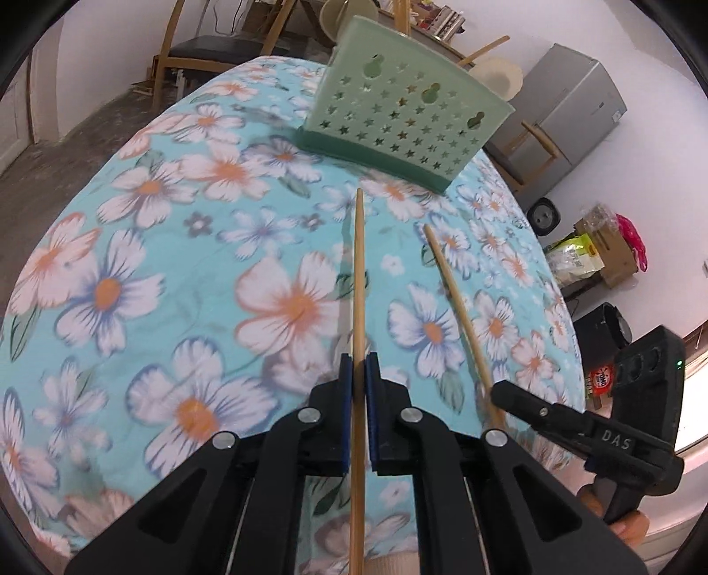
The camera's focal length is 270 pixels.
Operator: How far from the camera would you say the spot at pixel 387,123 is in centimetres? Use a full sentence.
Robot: Looking through the camera, the spot at pixel 387,123 is about 21.5 centimeters away.
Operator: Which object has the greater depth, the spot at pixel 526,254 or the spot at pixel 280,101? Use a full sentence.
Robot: For the spot at pixel 526,254 versus the spot at pixel 280,101, the deeper object is the spot at pixel 526,254.
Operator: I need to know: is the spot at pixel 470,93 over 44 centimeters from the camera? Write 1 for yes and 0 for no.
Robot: 0
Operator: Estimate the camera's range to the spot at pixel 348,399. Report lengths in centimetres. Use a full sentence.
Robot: The spot at pixel 348,399 lies at roughly 9.1 centimeters from the camera.
